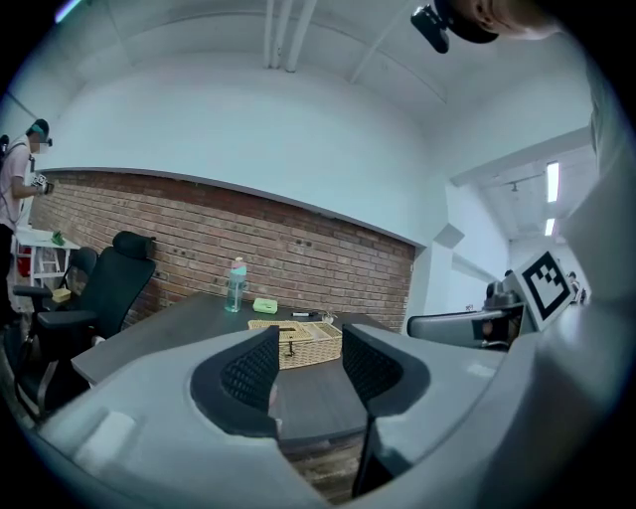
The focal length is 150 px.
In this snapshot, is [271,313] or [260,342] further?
[271,313]

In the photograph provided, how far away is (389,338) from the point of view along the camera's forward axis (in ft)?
0.27

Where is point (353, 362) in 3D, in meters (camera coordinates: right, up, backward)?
(0.027, -0.080, -0.094)

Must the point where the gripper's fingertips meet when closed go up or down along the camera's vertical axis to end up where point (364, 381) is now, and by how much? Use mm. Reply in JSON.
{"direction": "down", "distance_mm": 32}

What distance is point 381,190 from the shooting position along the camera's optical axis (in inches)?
42.74

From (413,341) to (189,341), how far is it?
56.5 cm

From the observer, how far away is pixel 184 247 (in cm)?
77.8

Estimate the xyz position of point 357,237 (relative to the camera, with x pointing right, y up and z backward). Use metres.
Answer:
(0.318, 0.126, -1.153)

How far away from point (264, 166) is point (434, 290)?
1.72m

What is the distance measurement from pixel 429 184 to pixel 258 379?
1.88 metres

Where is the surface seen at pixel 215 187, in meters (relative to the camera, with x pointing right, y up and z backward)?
(-0.685, 0.442, -0.848)

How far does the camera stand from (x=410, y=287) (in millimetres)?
1318

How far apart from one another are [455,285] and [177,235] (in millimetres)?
2820

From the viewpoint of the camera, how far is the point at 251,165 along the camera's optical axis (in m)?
0.80

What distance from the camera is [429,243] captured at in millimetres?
1219

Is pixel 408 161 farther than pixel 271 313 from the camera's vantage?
Yes

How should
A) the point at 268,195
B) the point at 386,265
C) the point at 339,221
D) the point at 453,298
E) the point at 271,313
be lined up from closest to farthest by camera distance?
the point at 271,313 → the point at 268,195 → the point at 339,221 → the point at 386,265 → the point at 453,298

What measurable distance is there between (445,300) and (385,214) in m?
1.14

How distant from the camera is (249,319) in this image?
639mm

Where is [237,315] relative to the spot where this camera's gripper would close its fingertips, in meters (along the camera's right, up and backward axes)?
(-0.392, -0.249, -0.531)

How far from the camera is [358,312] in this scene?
1131 mm

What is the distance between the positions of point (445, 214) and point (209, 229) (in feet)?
6.17

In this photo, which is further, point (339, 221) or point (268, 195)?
point (339, 221)

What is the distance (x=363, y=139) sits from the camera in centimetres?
106.6

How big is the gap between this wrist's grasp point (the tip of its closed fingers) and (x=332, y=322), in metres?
0.78

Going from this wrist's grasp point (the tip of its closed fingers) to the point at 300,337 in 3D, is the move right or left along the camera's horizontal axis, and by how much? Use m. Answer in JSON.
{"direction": "left", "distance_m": 0.056}

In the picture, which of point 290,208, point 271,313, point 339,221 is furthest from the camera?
point 339,221
